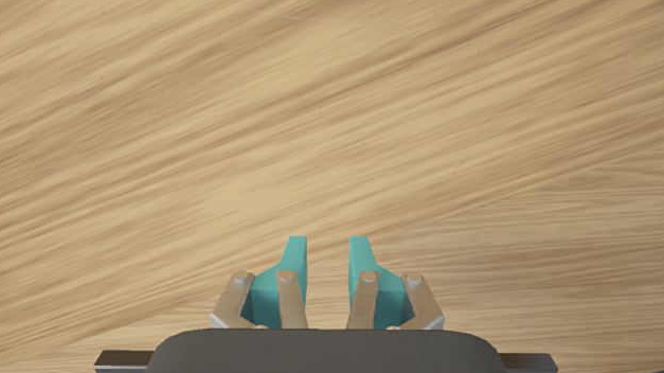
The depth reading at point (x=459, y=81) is 0.178 meters.
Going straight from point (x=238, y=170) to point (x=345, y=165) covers 0.057 meters.
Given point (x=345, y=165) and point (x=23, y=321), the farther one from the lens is point (x=23, y=321).
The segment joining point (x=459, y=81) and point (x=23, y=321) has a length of 0.309 meters.
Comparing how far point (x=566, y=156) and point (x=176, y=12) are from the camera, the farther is point (x=566, y=156).
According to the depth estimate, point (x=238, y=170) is 0.198 meters from the camera.
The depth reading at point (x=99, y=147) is 0.192 meters.
